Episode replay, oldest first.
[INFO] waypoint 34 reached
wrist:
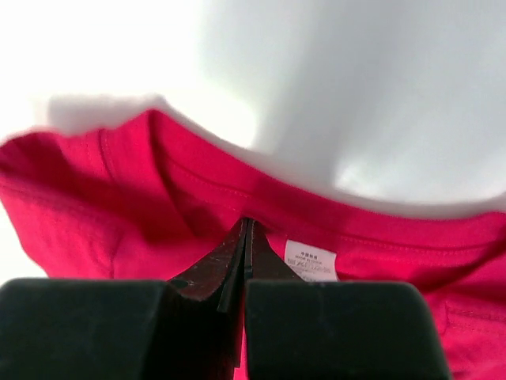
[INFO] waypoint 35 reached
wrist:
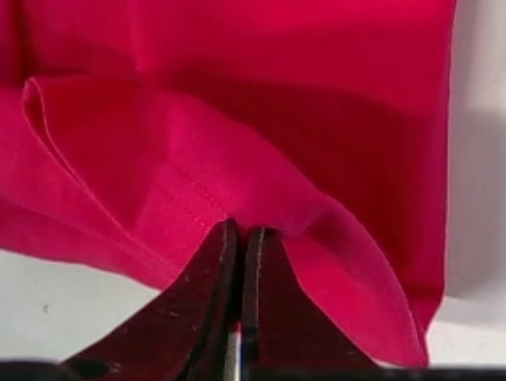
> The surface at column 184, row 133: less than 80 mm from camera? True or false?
False
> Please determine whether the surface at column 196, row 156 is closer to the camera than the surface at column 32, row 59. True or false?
True
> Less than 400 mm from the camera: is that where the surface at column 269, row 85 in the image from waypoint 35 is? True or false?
True
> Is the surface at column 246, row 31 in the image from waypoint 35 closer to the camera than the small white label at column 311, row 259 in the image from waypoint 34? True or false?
False
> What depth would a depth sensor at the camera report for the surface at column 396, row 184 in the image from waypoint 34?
127 mm
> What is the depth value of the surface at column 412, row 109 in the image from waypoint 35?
200 mm
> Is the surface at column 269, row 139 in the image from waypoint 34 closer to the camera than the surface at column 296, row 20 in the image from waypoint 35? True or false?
True
